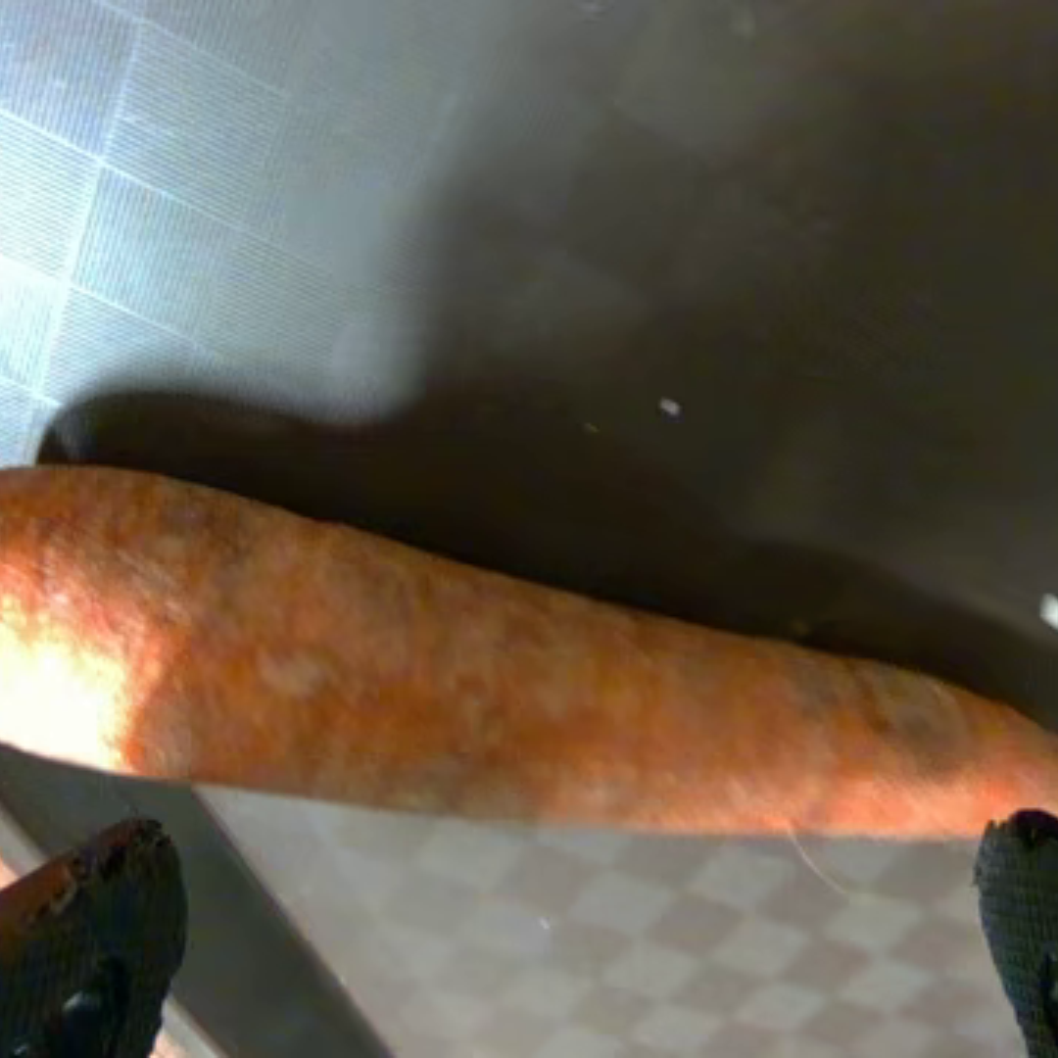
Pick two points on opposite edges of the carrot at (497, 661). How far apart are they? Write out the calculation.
True size: about 2.3 cm
Edge pixels: (462, 812), (516, 580)
Size in the image = sqrt((516 - 462)^2 + (812 - 580)^2) = 238 px
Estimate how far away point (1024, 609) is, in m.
0.115
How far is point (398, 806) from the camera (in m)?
0.091
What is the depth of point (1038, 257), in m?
0.092
